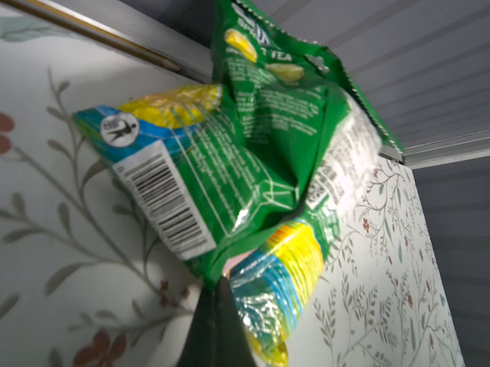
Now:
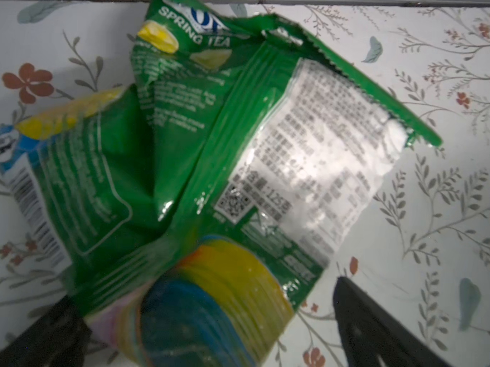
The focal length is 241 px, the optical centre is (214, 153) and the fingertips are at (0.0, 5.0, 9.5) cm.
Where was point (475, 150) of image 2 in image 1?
[371, 270]
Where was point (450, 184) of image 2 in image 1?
[359, 301]
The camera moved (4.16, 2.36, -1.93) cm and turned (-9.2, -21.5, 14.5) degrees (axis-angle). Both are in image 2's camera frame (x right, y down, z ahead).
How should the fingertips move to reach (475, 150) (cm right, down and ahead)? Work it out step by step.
Same point in image 1: (371, 270)
Lens distortion: small
Without the rotation = (371, 270) rotated by (9.2, 21.5, -14.5) degrees = (567, 194)
Disparity in x = 567 - 475 = 92 px
Pixels from centre = 567 - 214 = 353 px
Depth = (focal length * move right - pixels from centre * move ahead) / disparity = (241 * 4.16 - 353 * (-1.93)) / 92 = (1002.56 - (-681.29)) / 92 = 1683.85 / 92 = 18.3 cm
Right of the camera = (x - centre x) * depth / focal length = (475 - 214) * 18.3 / 241 = 19.8 cm
Down from the camera = (y - centre y) * depth / focal length = (150 - 153) * 18.3 / 241 = -0.2 cm
Offset = (right, down, depth) - fingertips = (19.8, -0.2, 18.3) - (0.0, 5.0, 9.5) = (19.8, -5.2, 8.8) cm
Between the fingers? no
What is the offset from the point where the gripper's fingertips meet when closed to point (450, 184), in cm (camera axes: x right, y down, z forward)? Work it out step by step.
Same point in image 1: (359, 301)
Lens distortion: small
Without the rotation = (359, 301) rotated by (9.2, 21.5, -14.5) degrees = (549, 235)
Disparity in x = 549 - 450 = 99 px
Pixels from centre = 549 - 214 = 335 px
Depth = (focal length * move right - pixels from centre * move ahead) / disparity = (241 * 4.16 - 335 * (-1.93)) / 99 = (1002.56 - (-646.55)) / 99 = 1649.11 / 99 = 16.7 cm
Right of the camera ≈ 16.4 cm
Down from the camera ≈ 2.0 cm
Offset = (right, down, depth) - fingertips = (16.4, 2.0, 16.7) - (0.0, 5.0, 9.5) = (16.4, -3.0, 7.2) cm
Between the fingers? no
